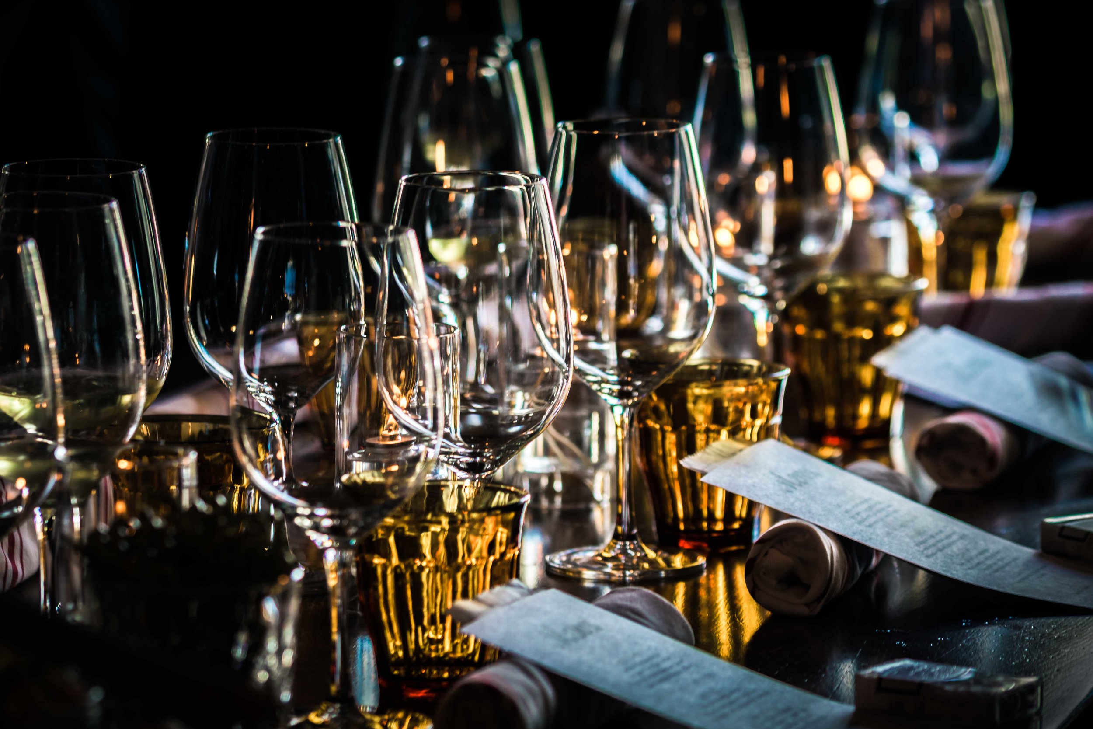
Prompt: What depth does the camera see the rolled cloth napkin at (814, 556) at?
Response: 904 mm

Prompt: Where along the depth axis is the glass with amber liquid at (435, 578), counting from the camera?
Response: 823 mm

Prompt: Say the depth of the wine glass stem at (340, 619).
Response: 785 mm

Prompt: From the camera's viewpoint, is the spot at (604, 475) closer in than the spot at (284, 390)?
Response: no

